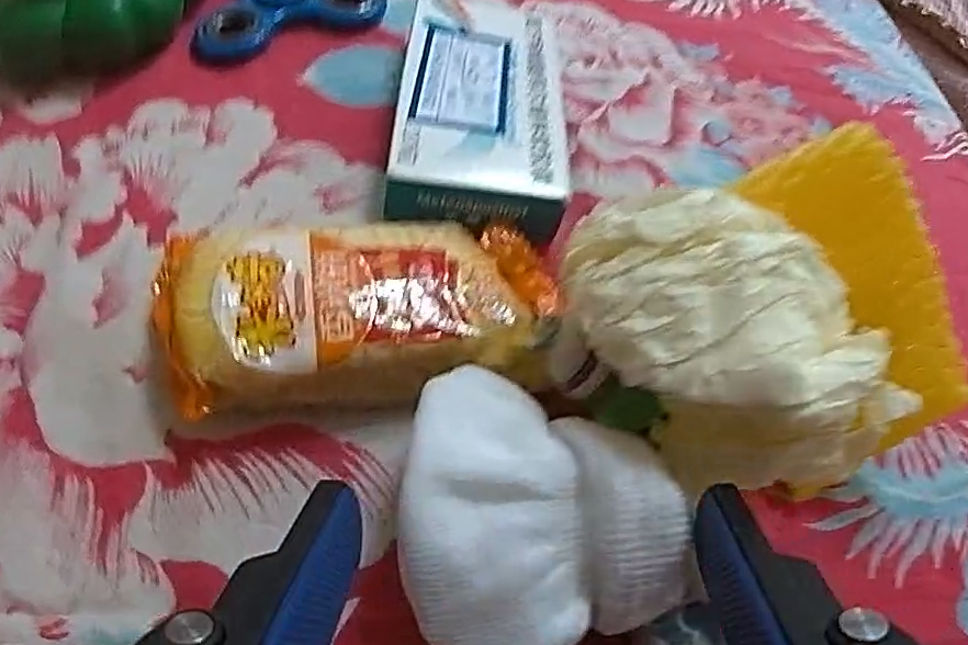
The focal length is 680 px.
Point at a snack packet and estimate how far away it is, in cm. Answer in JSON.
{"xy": [336, 318], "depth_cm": 13.9}
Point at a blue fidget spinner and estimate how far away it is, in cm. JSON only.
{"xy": [285, 7], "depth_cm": 21.1}
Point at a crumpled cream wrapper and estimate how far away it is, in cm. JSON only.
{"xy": [719, 309], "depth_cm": 11.2}
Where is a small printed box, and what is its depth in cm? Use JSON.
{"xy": [479, 110], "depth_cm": 18.5}
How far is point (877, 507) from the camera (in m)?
0.172
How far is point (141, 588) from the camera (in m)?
0.119
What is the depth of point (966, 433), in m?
0.196
